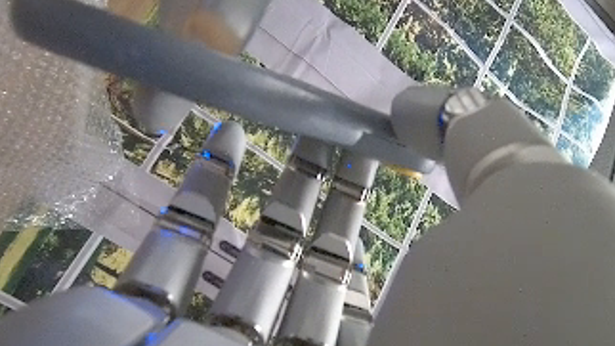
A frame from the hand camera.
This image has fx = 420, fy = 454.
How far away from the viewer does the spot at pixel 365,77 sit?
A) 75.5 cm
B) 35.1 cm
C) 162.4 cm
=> A)
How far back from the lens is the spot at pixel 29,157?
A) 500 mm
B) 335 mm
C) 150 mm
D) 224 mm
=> A)
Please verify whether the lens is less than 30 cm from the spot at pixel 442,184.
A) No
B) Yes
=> A)
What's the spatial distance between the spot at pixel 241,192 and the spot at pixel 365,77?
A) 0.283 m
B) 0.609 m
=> A)
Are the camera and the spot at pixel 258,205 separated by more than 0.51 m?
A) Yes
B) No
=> A)
